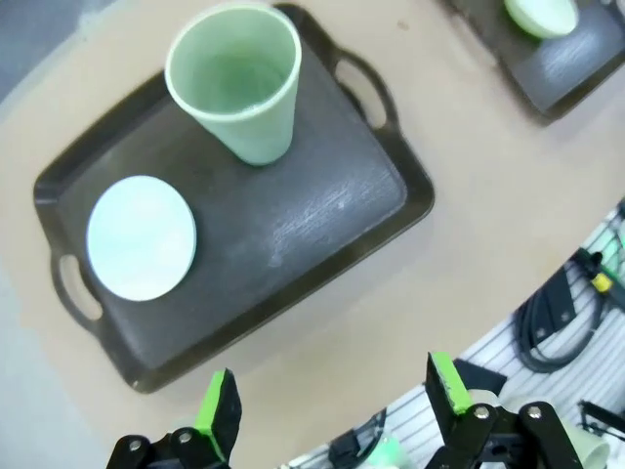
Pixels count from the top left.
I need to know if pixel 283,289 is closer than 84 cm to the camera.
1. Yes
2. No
1. Yes
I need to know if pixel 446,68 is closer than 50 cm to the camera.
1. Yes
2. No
1. Yes
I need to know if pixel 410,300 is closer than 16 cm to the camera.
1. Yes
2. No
2. No
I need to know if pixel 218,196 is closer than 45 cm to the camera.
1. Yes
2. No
1. Yes
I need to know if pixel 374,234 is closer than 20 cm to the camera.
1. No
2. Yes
1. No
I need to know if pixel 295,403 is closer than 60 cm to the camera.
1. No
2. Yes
2. Yes
